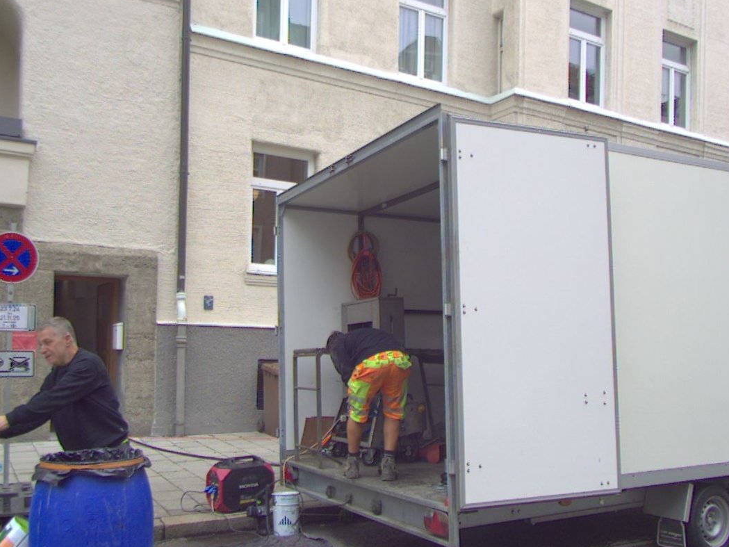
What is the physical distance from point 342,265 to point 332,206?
56cm

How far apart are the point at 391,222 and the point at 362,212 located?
37 cm

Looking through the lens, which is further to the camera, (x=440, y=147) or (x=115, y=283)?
(x=115, y=283)

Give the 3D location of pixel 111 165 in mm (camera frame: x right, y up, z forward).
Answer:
(-3646, 1492, 9709)

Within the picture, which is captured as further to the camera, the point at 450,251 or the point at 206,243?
the point at 206,243

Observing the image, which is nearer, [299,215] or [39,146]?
[299,215]

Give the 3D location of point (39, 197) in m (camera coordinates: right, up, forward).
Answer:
(-4.43, 1.00, 9.08)

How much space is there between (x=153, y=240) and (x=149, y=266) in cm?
41

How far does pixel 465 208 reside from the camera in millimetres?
4211

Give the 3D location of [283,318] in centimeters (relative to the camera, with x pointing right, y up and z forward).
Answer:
(-74, -40, 626)

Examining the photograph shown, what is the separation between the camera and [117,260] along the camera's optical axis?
9525 millimetres

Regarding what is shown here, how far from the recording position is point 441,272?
164 inches

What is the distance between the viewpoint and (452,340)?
411 centimetres

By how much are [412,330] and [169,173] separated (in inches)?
196

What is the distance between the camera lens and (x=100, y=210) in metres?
9.53

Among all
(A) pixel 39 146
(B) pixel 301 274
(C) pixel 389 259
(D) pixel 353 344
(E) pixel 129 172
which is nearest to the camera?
(D) pixel 353 344

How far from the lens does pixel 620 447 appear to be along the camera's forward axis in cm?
475

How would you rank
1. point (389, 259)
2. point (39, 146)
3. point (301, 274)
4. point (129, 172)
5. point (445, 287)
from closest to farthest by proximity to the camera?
1. point (445, 287)
2. point (301, 274)
3. point (389, 259)
4. point (39, 146)
5. point (129, 172)

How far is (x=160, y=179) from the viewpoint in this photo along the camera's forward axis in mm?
10032

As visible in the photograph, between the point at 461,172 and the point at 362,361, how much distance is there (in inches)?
59.2

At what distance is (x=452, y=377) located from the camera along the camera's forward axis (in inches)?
159

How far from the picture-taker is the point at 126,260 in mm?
9578

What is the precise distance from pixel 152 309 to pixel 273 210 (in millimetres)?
4237
